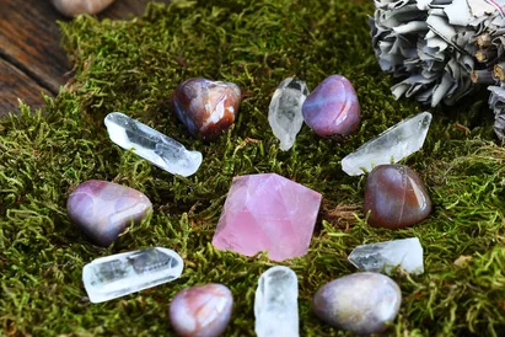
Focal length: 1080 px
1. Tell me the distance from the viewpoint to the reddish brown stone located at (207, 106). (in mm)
366 millimeters or so.
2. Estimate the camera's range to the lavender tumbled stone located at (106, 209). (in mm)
Maybe 331 millimeters.
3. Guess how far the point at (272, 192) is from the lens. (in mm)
The point at (272, 192) sits about 342 millimeters away.
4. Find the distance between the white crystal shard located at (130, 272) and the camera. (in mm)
317 millimeters or so.
